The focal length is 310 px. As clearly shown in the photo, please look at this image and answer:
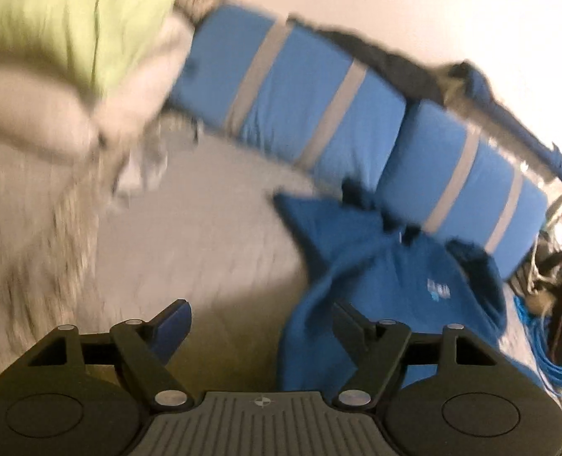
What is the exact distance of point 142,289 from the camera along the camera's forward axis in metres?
0.319

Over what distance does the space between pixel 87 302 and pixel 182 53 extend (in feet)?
1.683

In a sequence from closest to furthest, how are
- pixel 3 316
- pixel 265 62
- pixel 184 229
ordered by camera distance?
pixel 3 316 → pixel 184 229 → pixel 265 62

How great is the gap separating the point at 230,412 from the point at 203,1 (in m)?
0.760

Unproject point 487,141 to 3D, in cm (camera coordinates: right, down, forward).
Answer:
(54.5, -23.0, 66.1)

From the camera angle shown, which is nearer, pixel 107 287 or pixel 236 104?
pixel 107 287

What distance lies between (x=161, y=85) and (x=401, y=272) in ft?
1.912

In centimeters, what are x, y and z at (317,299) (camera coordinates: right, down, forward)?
(4.7, 9.0, 38.2)

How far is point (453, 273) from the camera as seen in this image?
23.84 inches

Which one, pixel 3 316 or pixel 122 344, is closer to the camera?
pixel 122 344

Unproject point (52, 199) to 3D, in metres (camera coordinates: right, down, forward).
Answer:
(-0.337, -0.045, 0.368)

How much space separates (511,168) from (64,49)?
963 millimetres

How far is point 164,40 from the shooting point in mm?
439

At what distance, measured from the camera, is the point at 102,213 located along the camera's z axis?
1.199 ft

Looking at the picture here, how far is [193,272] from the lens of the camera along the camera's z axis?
1.203 ft

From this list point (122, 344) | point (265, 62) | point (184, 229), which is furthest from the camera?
point (265, 62)

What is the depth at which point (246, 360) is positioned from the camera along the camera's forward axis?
311 millimetres

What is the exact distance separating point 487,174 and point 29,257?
92.0 centimetres

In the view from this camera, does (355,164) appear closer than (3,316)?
No

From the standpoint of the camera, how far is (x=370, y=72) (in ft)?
2.044

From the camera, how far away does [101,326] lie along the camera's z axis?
10.54 inches

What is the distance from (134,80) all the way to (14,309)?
1.365 ft

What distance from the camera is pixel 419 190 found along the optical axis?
2.236 ft
